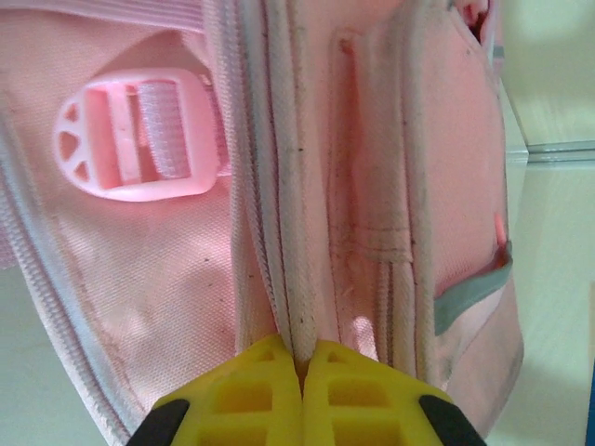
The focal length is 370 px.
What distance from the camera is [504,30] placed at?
0.508 m

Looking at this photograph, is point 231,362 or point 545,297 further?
point 545,297

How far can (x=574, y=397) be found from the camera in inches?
22.27

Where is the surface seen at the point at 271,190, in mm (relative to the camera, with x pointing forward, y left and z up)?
(81, 6, 7)

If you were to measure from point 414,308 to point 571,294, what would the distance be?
26.54 inches

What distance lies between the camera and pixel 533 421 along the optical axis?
58.5 cm

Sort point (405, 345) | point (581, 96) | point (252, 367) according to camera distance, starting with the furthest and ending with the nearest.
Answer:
point (581, 96), point (405, 345), point (252, 367)

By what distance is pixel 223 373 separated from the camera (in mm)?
72

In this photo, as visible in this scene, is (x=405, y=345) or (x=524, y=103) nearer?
(x=405, y=345)

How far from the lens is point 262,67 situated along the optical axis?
0.077 meters

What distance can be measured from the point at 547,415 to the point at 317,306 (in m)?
0.691

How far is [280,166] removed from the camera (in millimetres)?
80

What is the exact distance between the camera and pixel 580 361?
1.889 ft

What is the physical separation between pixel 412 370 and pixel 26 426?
14.6 cm

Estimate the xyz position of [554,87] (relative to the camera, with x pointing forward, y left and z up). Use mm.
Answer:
(582, -413, 217)

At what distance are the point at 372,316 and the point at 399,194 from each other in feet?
0.120

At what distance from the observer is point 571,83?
0.563 m
